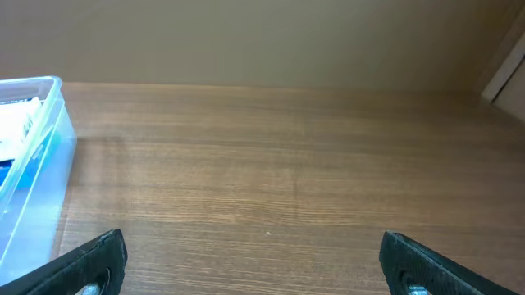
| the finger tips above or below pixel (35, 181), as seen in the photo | below |
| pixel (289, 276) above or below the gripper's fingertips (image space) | below |
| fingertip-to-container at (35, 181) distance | 27 cm |
